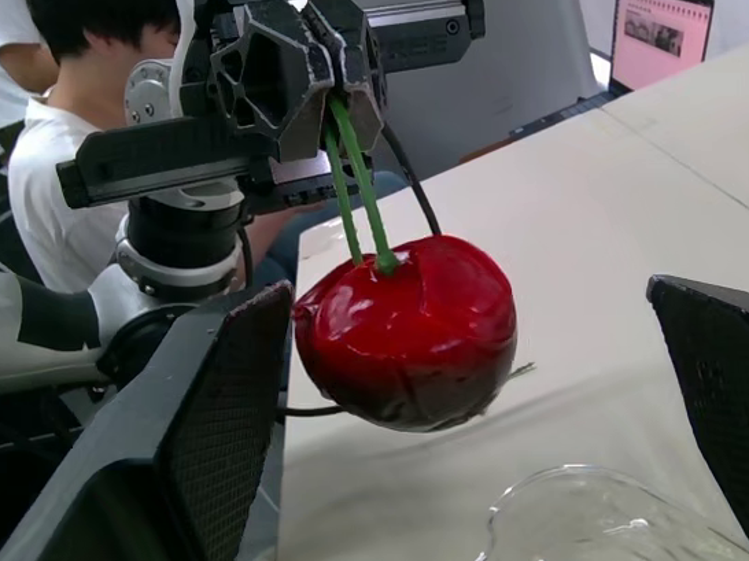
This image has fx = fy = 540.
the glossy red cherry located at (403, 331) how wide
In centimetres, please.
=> 3.7
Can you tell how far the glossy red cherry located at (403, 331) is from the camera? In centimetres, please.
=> 8.2
